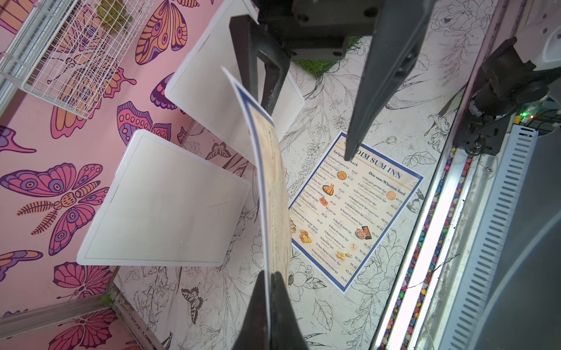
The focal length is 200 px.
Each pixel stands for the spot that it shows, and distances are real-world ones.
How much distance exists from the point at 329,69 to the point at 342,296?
0.558 metres

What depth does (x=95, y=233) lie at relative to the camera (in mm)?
326

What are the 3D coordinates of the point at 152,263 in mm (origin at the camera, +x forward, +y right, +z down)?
(401, -240, 175)

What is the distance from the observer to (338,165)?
0.499 m

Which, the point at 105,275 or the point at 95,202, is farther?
the point at 105,275

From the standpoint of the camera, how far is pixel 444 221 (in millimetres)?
398

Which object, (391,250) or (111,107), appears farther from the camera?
(111,107)

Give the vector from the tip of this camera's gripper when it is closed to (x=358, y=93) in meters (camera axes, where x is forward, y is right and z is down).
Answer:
(0.017, 0.050, -0.092)

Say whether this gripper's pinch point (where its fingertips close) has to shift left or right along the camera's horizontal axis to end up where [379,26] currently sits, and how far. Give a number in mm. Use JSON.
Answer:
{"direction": "right", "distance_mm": 54}

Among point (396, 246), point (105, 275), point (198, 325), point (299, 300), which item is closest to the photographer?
point (299, 300)

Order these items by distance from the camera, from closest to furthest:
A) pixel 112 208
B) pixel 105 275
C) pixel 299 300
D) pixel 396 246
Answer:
pixel 299 300 → pixel 112 208 → pixel 396 246 → pixel 105 275

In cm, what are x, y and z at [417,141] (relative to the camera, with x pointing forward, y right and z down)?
(45.1, 33.5, -6.4)

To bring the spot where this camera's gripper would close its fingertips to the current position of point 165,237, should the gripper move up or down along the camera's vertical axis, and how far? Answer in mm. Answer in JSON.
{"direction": "down", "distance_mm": 78}

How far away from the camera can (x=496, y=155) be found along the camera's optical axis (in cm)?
39.4

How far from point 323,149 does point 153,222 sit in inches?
16.58

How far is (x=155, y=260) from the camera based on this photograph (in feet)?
1.325

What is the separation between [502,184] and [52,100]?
94.7 centimetres

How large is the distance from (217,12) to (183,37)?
35.8 centimetres

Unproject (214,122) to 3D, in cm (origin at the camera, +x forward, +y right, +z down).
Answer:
(41.9, -12.0, -9.7)

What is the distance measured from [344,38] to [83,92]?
0.605 m

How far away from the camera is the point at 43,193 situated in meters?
0.472

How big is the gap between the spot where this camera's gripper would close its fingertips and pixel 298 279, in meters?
0.418

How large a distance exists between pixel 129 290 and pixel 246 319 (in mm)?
777

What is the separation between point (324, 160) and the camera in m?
0.515

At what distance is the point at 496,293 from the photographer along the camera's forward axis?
34.8 cm

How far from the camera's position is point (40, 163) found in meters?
0.452
